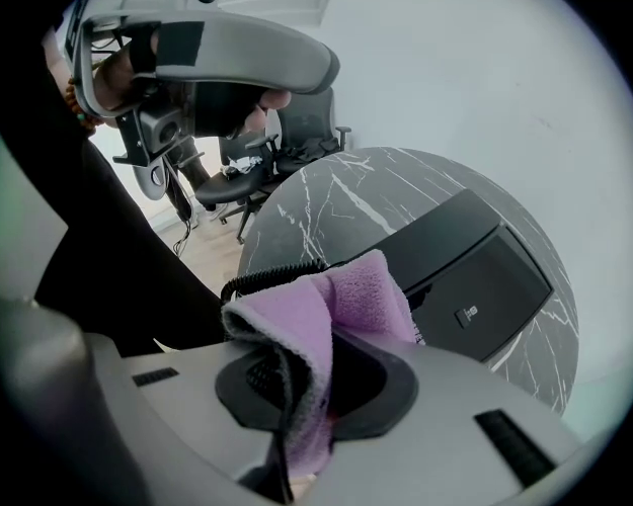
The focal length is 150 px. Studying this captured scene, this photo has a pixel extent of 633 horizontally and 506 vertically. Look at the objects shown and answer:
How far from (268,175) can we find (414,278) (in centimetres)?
115.6

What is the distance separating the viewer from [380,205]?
0.249m

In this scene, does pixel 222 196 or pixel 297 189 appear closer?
pixel 297 189

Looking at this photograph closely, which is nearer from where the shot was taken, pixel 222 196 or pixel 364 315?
pixel 364 315

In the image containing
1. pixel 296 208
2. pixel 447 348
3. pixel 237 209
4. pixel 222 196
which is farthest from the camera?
pixel 237 209

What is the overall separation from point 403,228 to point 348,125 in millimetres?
1358

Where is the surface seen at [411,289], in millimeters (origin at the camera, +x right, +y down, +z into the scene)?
(69, 27, 99)

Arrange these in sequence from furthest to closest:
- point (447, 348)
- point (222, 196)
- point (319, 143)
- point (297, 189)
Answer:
point (319, 143) > point (222, 196) > point (297, 189) > point (447, 348)

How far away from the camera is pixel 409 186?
0.924 ft

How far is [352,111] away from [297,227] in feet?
4.120

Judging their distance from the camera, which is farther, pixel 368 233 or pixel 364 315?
pixel 368 233

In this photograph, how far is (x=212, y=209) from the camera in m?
1.260

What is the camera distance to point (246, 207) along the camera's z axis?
1173mm

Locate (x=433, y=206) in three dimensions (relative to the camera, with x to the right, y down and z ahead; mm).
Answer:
(222, -87, 241)

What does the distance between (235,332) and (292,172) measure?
3.593 feet

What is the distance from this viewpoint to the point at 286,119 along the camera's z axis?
3.399 ft

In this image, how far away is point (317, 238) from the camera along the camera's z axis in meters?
0.215

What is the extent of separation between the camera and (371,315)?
0.093 m

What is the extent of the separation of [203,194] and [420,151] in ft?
4.064

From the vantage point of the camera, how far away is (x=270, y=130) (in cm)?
110.7

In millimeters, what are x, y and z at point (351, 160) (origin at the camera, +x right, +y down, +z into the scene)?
(95, -249, 368)

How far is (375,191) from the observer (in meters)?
0.275

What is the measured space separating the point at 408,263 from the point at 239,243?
1268 mm
